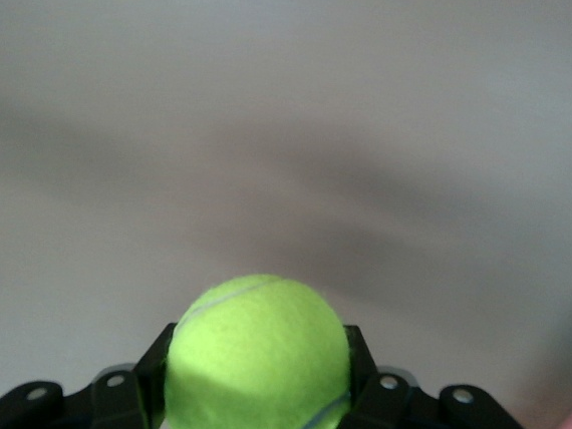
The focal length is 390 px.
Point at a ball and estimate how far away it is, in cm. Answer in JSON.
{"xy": [259, 355], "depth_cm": 11.3}
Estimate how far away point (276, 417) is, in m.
0.108
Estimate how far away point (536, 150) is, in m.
0.333
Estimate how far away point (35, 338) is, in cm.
39.5
